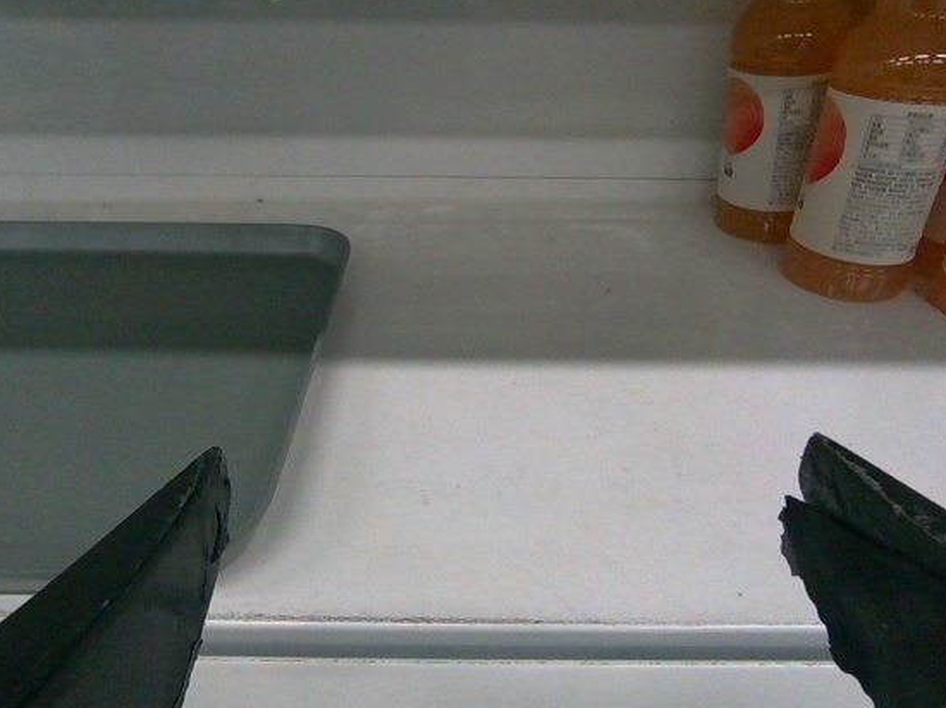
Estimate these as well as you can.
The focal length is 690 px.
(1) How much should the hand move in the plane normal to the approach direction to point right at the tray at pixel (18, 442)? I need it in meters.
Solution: left 0.186; down 0.116
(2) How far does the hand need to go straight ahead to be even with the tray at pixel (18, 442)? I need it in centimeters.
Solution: 13.5
